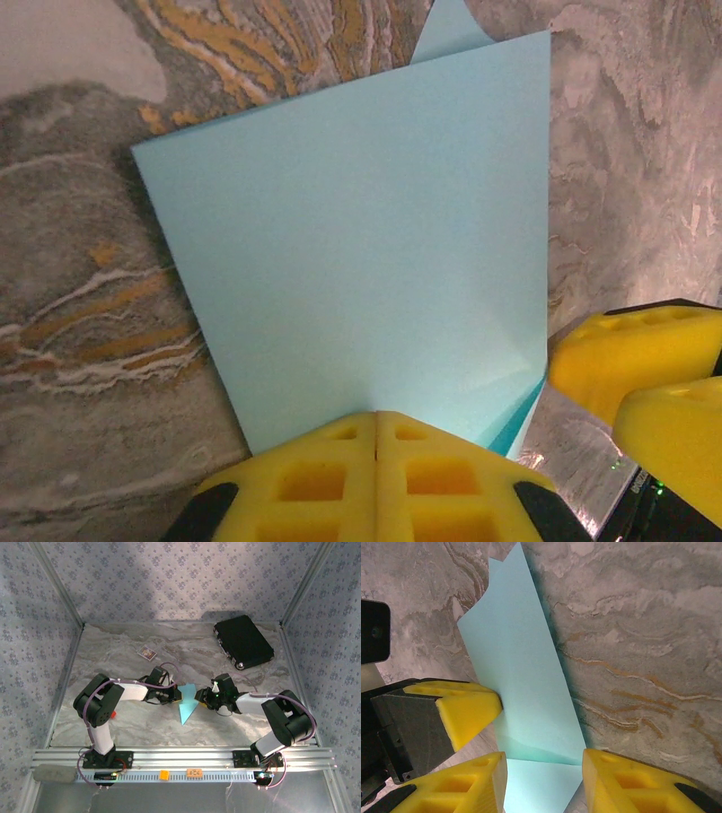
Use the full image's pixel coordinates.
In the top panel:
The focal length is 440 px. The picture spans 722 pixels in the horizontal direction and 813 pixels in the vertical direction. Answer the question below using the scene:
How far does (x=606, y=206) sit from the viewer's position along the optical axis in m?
0.169

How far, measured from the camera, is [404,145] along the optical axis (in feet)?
0.264

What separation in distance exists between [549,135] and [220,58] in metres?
0.096

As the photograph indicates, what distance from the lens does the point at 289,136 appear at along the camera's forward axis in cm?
6.4

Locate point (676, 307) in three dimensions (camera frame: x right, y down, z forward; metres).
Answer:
(0.114, 0.013, 0.161)

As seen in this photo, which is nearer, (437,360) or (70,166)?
(70,166)

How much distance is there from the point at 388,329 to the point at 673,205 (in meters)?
0.239

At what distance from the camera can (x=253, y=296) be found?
6.6 centimetres

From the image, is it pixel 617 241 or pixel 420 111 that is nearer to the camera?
pixel 420 111

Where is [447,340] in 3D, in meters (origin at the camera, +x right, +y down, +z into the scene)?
(0.019, 0.016, 0.104)

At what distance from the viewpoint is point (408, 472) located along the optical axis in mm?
70

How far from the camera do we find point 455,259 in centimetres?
9.9

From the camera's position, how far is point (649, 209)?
21.3cm

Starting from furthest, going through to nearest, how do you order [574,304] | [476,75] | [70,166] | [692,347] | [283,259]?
[574,304] → [692,347] → [476,75] → [283,259] → [70,166]

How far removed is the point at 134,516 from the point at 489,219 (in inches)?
3.52

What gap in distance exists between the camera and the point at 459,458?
0.232 ft

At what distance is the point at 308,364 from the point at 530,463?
13.8 centimetres
